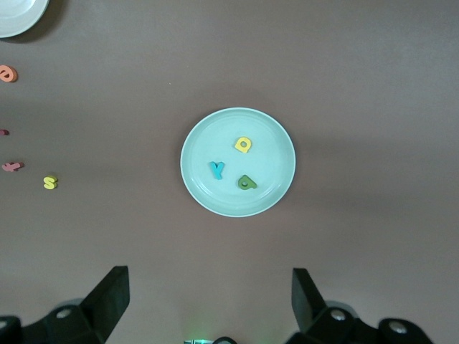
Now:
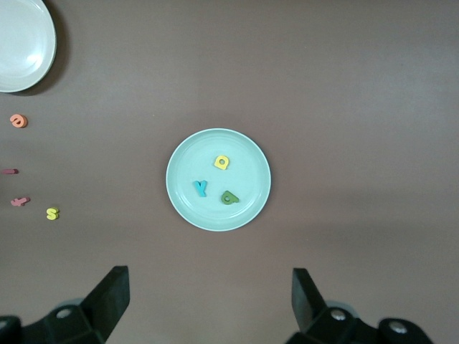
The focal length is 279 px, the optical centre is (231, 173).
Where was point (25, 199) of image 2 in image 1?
[18, 164]
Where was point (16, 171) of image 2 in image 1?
[6, 132]
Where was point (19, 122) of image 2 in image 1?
[7, 76]
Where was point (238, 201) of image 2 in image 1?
[256, 186]
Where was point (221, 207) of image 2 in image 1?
[237, 192]
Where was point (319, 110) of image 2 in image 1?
[359, 96]
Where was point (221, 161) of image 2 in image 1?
[242, 143]
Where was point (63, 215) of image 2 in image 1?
[62, 185]
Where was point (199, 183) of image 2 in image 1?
[216, 164]
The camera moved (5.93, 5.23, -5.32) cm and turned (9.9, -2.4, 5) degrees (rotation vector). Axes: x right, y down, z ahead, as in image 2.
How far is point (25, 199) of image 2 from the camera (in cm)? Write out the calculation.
Match in image 1: (18, 164)
Lens distortion: small
Without the rotation = (18, 164) rotated by (-9.9, 2.4, -5) degrees = (35, 230)
Disparity in y = 230 − 199 = 31 px
Pixels from centre = 230 − 173 = 57 px
Depth = (focal length × move down − pixels from centre × move ahead) ÷ disparity = (279 × 5.23 − 57 × (-5.32)) ÷ 31 = (1459.17 − (-303.24)) ÷ 31 = 1762.41 ÷ 31 = 56.9 cm
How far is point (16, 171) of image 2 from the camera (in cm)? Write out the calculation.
Match in image 1: (6, 132)
Lens distortion: small
Without the rotation = (6, 132) rotated by (-9.9, 2.4, -5) degrees = (25, 199)
Disparity in y = 199 − 171 = 28 px
Pixels from centre = 199 − 173 = 26 px
Depth = (focal length × move down − pixels from centre × move ahead) ÷ disparity = (279 × 5.23 − 26 × (-5.32)) ÷ 28 = (1459.17 − (-138.32)) ÷ 28 = 1597.49 ÷ 28 = 57.1 cm
